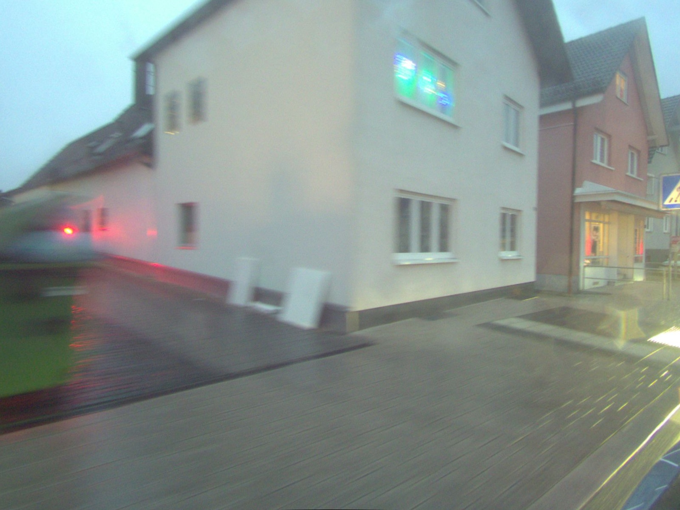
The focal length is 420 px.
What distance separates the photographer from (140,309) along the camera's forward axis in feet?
24.6

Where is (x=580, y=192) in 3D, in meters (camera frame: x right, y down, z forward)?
(8.66, -2.17, 15.30)

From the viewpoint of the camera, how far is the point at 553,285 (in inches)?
642

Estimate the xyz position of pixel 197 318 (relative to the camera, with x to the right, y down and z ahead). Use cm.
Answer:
(-235, 101, 693)

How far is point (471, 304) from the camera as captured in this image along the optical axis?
9.33 meters

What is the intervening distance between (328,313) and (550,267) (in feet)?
41.1

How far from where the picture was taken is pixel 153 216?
38.1 feet

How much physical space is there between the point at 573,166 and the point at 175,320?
15.0 meters

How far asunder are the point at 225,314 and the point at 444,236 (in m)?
4.92

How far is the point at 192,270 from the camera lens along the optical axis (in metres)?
10.1

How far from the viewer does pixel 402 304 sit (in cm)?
757

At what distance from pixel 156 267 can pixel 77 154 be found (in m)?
11.4

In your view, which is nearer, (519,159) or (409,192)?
(409,192)

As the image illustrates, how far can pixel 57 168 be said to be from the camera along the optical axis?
1970cm

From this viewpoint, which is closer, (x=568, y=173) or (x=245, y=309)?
(x=245, y=309)

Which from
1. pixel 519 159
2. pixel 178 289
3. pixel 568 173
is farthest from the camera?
pixel 568 173

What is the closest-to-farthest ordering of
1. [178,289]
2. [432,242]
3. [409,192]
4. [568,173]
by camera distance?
[409,192]
[432,242]
[178,289]
[568,173]

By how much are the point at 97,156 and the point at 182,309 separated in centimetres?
1036

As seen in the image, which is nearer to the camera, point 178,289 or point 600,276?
point 178,289

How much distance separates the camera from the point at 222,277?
9123 mm

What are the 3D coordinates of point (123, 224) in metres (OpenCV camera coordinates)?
(-6.80, -0.91, 13.10)

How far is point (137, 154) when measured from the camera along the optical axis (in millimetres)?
11936

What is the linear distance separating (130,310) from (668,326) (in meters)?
10.0
